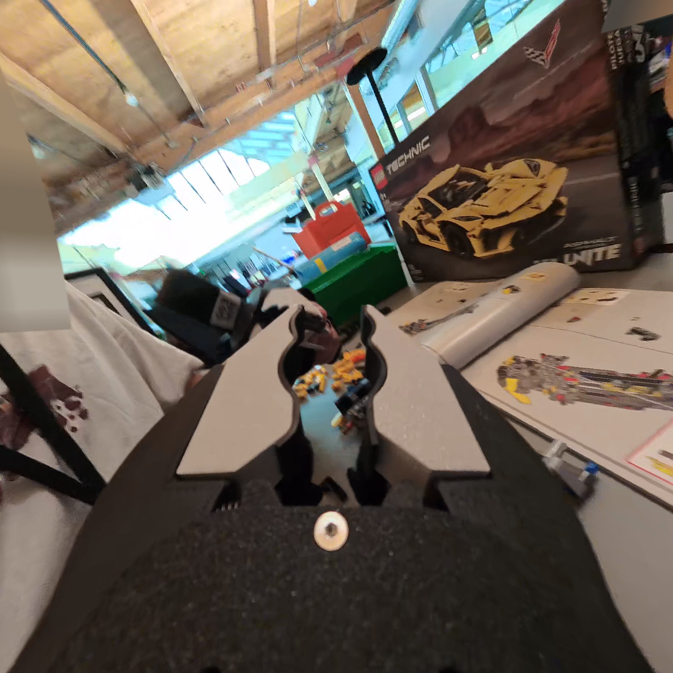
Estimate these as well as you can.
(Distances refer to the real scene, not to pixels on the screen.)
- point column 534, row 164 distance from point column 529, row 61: 96mm
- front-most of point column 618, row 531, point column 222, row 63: point column 618, row 531
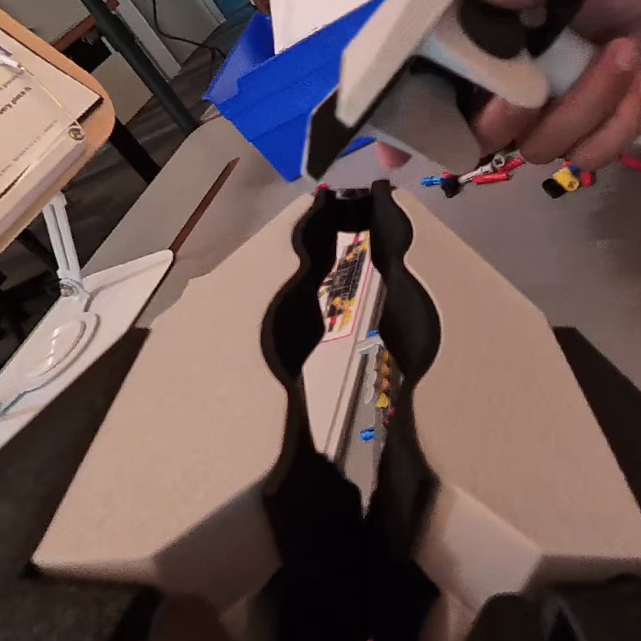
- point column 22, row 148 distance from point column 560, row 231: 389mm
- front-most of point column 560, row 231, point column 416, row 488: point column 416, row 488
